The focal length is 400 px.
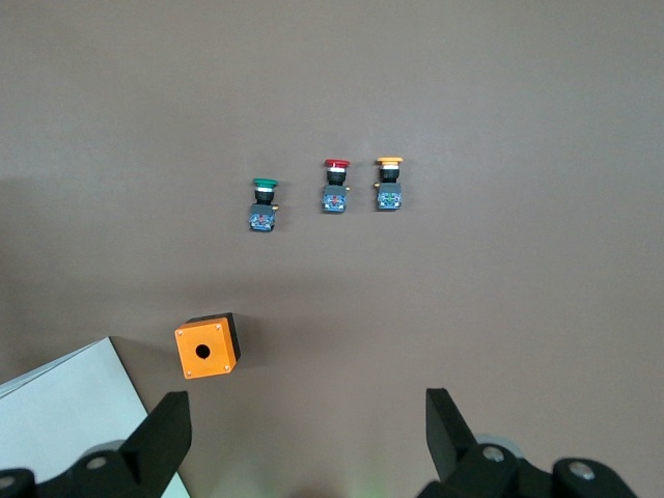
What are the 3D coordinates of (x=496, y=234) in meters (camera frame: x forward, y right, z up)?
(0.637, 0.257, 0.025)

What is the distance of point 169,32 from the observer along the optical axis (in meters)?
0.60

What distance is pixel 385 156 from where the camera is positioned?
0.62 m

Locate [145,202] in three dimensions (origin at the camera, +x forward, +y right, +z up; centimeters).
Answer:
(63.7, -30.1, 7.6)

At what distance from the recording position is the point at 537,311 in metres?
0.65

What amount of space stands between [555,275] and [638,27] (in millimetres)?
387

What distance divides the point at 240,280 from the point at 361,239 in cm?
20.7

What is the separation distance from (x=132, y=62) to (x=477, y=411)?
2.590ft

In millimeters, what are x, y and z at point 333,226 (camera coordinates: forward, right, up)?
(639, -1, 38)

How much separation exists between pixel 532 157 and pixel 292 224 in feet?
1.28

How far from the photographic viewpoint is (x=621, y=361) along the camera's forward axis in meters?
0.66

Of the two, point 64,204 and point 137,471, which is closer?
point 137,471

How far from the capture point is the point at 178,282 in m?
0.65

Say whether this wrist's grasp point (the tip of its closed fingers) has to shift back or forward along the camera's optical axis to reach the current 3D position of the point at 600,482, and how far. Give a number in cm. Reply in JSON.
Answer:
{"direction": "back", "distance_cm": 7.2}

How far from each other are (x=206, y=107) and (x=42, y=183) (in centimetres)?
29.3

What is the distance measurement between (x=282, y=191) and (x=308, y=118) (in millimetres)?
119

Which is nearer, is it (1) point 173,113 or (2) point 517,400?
(1) point 173,113

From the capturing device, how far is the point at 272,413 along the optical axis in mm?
680

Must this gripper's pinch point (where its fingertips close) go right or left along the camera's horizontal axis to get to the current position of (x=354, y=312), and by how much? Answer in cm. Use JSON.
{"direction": "right", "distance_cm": 4.3}

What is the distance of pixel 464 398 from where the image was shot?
26.45 inches

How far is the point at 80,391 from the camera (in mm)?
551

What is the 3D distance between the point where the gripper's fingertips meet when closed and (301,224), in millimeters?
488

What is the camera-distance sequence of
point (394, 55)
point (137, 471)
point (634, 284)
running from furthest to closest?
point (634, 284), point (394, 55), point (137, 471)

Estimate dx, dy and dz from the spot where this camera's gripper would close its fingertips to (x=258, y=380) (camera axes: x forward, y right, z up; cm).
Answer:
(50.8, -11.6, -15.8)

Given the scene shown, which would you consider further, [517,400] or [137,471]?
[517,400]

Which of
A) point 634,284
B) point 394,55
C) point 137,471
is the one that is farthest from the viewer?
point 634,284

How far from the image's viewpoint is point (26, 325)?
0.66 m
